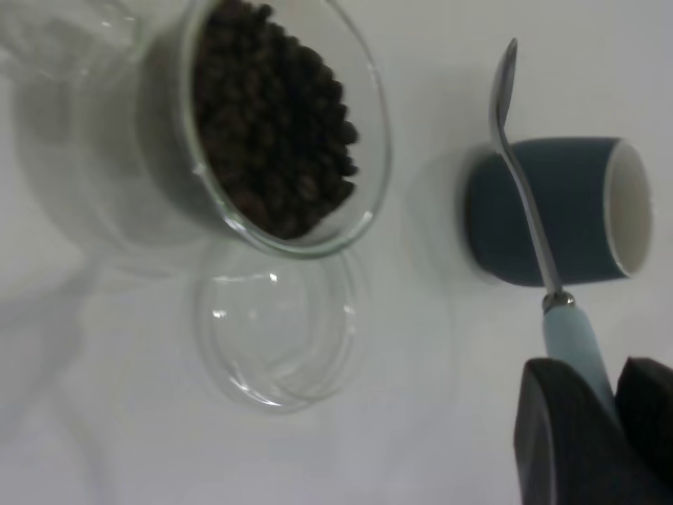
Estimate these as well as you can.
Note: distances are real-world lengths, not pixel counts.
- Between the spot at 144,199 and the spot at 603,477, what's the distance?
- distance from the spot at 144,199 to the spot at 603,477 is roughly 20.7 centimetres
- Tell me the distance from the camera to the spot at 603,477.
- Looking through the camera, the spot at 603,477 is about 8.5 centimetres away.
- I need the actual distance from the spot at 355,417 to the spot at 76,365, not the on-screen one.
- The spot at 355,417 and the spot at 76,365 are 15.6 centimetres apart.
- Which has more distance from the camera: the spot at 485,280 or the spot at 355,417?
- Of the spot at 355,417 and the spot at 485,280, the more remote from the camera is the spot at 485,280.
- Tell me if the spot at 407,396 is beyond 70 centimetres from the camera. (Y/N)
- N
- Is it more than 9.5 centimetres from the camera to the spot at 76,365? (Y/N)
- Y
- The spot at 502,439 or the spot at 144,199, farther from camera?
- Of the spot at 502,439 and the spot at 144,199, the more distant from the viewpoint is the spot at 502,439.
- Between the spot at 502,439 and the spot at 407,396, what's the distance?
- The spot at 502,439 and the spot at 407,396 sit about 11.6 centimetres from each other.
